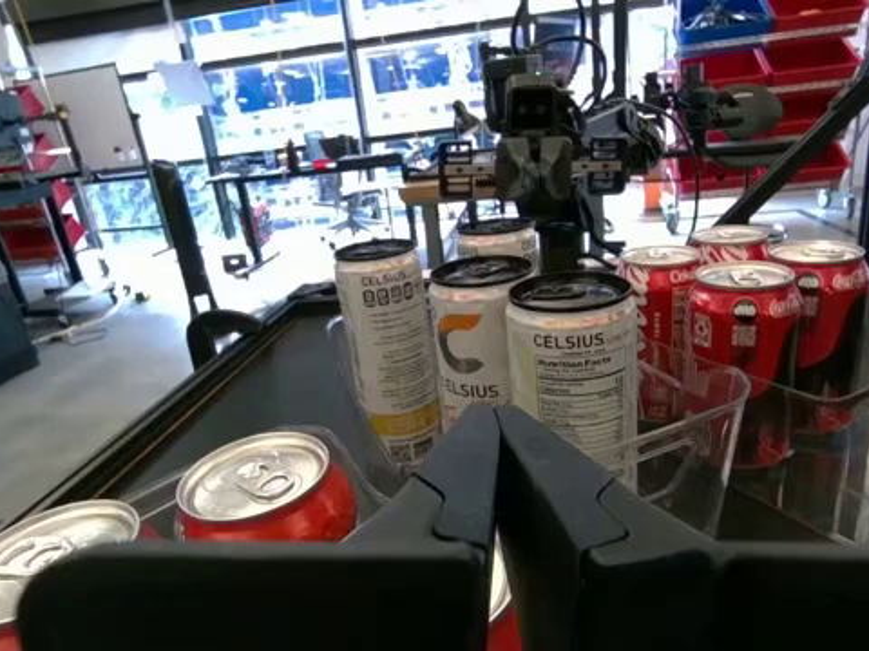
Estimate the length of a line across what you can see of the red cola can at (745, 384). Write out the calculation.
Real span ~ 13.3 cm
Edges: (745, 263), (745, 469)
Span in pixels = 469 - 263 = 206 px
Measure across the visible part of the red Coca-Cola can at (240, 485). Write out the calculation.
Real span ~ 6.8 cm
Edges: (180, 485), (350, 485)
Span in pixels = 350 - 180 = 170 px
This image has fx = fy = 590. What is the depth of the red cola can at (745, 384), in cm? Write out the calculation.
Distance = focal length * real span / span in pixels = 590 * 13.3 / 206 = 38.1 cm
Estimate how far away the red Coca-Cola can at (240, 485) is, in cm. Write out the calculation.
Distance = focal length * real span / span in pixels = 590 * 6.8 / 170 = 23.6 cm
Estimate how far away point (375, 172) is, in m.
3.79
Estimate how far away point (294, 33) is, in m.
4.04
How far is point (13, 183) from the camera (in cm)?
335.3
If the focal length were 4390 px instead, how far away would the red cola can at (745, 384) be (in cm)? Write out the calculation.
Distance = focal length * real span / span in pixels = 4390 * 13.3 / 206 = 283.4 cm
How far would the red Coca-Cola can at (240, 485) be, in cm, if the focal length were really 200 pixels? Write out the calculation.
Distance = focal length * real span / span in pixels = 200 * 6.8 / 170 = 8.0 cm
